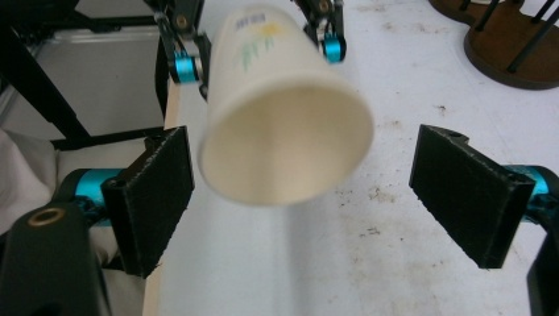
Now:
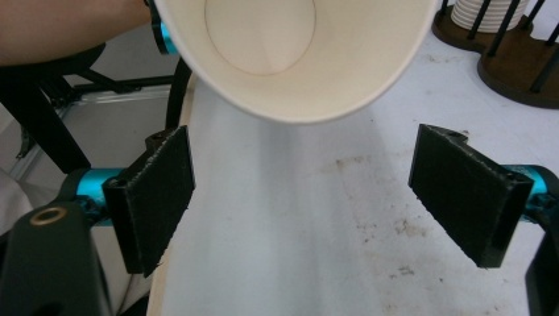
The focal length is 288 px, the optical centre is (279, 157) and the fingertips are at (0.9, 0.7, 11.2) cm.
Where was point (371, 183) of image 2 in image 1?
[351, 153]
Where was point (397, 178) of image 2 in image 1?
[375, 149]
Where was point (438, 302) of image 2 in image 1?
[397, 256]
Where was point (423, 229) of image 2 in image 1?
[392, 196]
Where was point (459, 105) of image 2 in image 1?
[441, 80]
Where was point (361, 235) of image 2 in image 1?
[339, 199]
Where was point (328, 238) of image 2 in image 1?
[310, 202]
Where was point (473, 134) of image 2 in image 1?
[449, 111]
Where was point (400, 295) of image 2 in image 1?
[366, 250]
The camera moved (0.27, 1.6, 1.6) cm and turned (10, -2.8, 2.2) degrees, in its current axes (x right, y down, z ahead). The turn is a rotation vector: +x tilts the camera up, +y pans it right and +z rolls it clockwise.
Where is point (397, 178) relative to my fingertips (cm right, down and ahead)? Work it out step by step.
Same point in image 1: (375, 149)
Lens distortion: small
Without the rotation = (375, 149) rotated by (-10, 2.8, -2.2) degrees = (393, 196)
Parallax in y = 196 - 178 = 18 px
Pixels from centre = 196 - 157 = 39 px
Depth = (focal length · move down - pixels from centre · move ahead) / parallax = (288 · 1.6 - 39 · 1.6) / 18 = (460.8 - 62.4) / 18 = 398.4 / 18 = 22.1 cm
Right of the camera = (x - centre x) · depth / focal length = (397 - 279) · 22.1 / 288 = 9.1 cm
Down from the camera = (y - centre y) · depth / focal length = (178 - 157) · 22.1 / 288 = 1.6 cm
Offset = (right, down, depth) - fingertips = (9.1, 1.6, 22.1) - (0.9, 0.7, 11.2) = (8.2, 0.9, 10.9) cm
If I closed now, would that point be between the fingertips? no
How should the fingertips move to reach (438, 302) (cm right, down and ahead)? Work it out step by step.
Same point in image 1: (397, 256)
Lens distortion: small
Without the rotation = (397, 256) rotated by (-10, 2.8, -2.2) degrees = (429, 314)
Parallax in y = 314 - 302 = 12 px
Pixels from centre = 314 - 157 = 157 px
Depth = (focal length · move down - pixels from centre · move ahead) / parallax = (288 · 1.6 - 157 · 1.6) / 12 = (460.8 - 251.2) / 12 = 209.6 / 12 = 17.5 cm
Right of the camera ≈ 9.8 cm
Down from the camera ≈ 8.9 cm
Offset = (right, down, depth) - fingertips = (9.8, 8.9, 17.5) - (0.9, 0.7, 11.2) = (8.9, 8.2, 6.3) cm
If I closed now, would that point be between the fingertips? no
